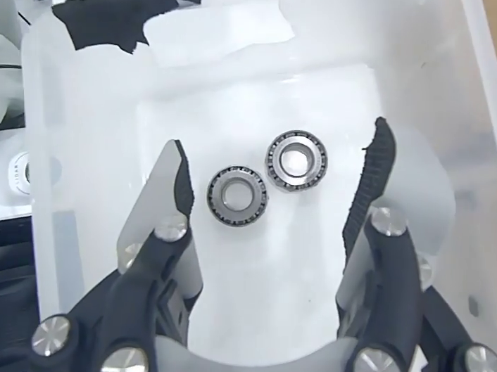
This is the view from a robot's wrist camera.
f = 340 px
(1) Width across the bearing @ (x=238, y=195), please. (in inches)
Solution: 1.4 in
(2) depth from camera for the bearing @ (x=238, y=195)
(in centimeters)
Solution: 21.3 cm
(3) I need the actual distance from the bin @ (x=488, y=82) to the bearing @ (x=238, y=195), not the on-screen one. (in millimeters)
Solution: 147 mm
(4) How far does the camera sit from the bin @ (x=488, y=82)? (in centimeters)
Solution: 13.1 cm
